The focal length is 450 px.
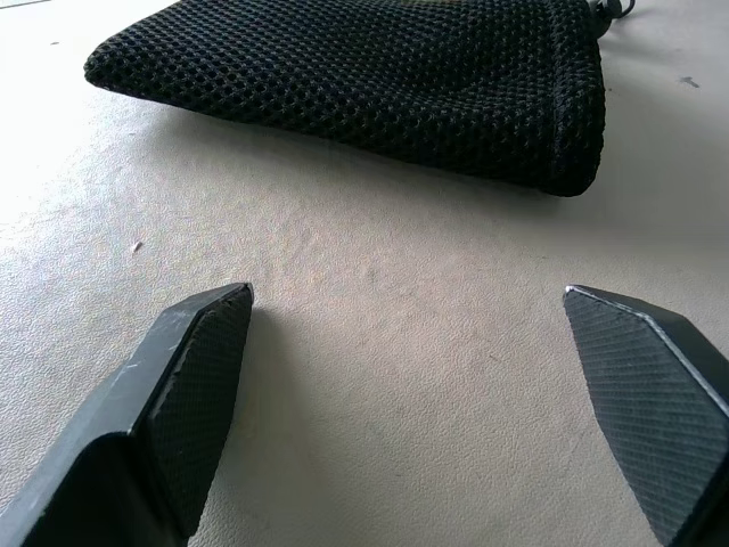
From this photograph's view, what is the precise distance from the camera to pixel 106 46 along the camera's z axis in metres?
0.140

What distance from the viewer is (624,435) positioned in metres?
0.076

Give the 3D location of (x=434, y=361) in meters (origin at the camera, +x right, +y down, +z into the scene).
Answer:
(0.015, 0.019, 0.100)

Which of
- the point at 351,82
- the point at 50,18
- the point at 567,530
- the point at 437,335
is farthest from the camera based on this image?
the point at 50,18

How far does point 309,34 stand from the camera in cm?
14.9

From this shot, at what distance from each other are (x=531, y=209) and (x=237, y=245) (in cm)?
8.4

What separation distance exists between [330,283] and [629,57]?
17.3cm

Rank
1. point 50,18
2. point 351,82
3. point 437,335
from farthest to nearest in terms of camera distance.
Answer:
point 50,18, point 351,82, point 437,335

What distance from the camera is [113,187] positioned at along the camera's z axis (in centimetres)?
13.0

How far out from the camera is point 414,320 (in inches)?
4.19

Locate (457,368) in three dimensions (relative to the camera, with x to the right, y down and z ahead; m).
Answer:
(0.020, 0.020, 0.099)

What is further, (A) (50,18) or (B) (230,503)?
(A) (50,18)

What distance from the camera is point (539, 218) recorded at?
0.427 feet

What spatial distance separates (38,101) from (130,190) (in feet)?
0.209

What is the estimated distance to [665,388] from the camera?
6.7 cm

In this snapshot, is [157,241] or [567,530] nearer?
[567,530]

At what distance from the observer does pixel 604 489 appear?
0.277ft

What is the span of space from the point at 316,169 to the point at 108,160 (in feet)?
0.207

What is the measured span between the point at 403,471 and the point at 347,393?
19 mm

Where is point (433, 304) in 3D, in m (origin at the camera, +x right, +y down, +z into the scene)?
(0.017, 0.007, 0.110)

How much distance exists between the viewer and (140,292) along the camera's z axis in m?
0.107

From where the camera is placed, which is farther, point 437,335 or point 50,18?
point 50,18

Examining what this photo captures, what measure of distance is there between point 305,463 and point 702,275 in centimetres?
11.0
